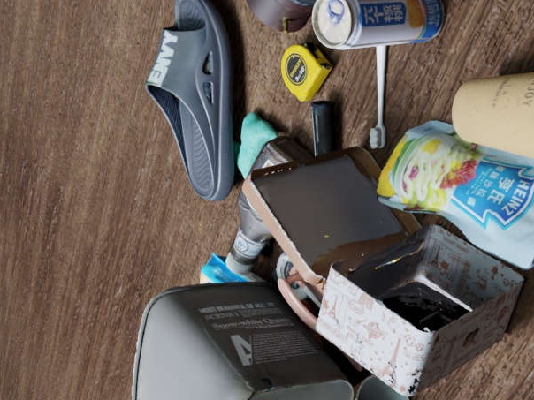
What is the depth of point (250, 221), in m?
0.985
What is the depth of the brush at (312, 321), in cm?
94.4
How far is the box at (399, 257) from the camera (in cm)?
82.0
